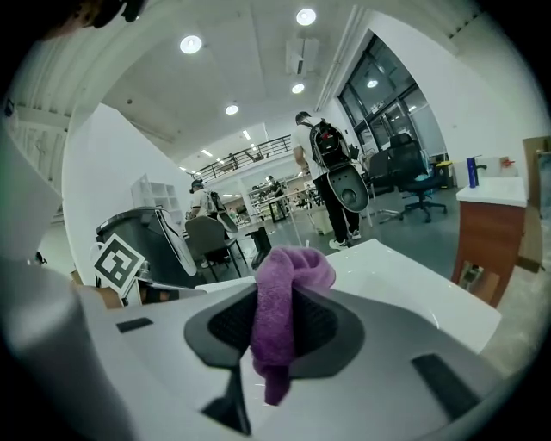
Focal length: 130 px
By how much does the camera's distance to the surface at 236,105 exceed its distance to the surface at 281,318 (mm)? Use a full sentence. The front-to-back separation from the surface at 281,318 back to the surface at 236,105 is 3477 mm.
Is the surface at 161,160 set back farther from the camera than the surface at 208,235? yep
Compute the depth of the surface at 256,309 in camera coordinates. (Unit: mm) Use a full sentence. The camera sees the surface at 256,309 at a depth of 83 mm.
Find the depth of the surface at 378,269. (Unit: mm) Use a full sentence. The distance between the lens and the surface at 378,269 is 252 mm.
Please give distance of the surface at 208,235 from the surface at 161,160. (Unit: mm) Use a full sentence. A straight line from the surface at 208,235 to the surface at 161,160 would be 2338 mm long.
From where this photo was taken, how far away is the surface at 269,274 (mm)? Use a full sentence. The surface at 269,274 appears at a camera distance of 90 mm.
